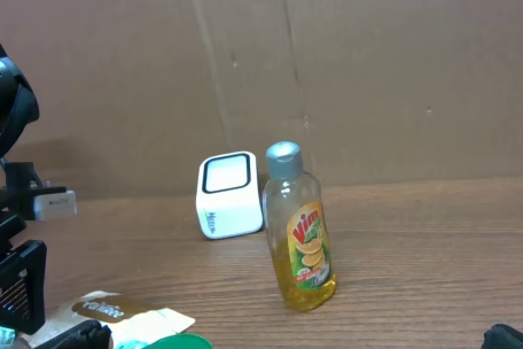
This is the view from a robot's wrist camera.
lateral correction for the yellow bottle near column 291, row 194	left
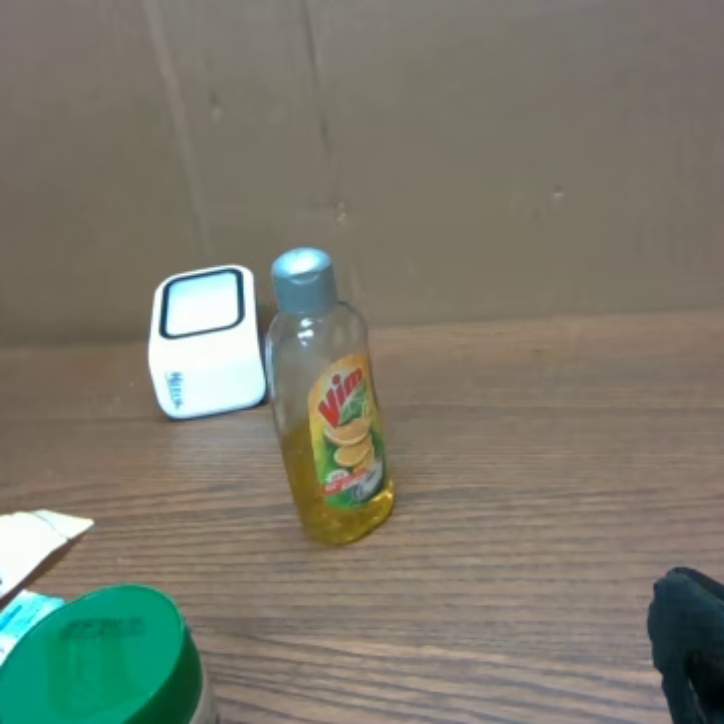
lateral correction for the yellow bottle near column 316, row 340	left
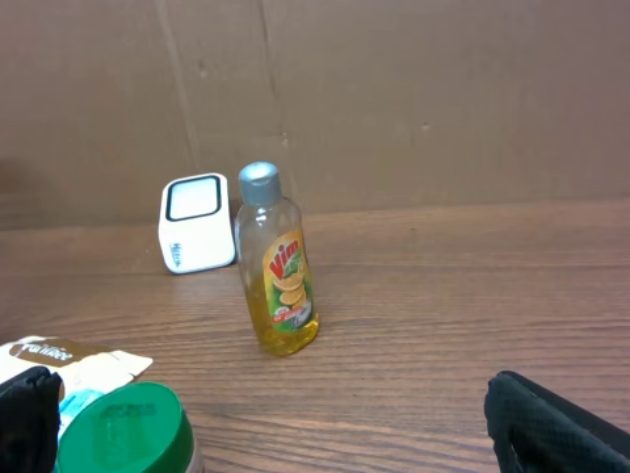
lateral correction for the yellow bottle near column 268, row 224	left
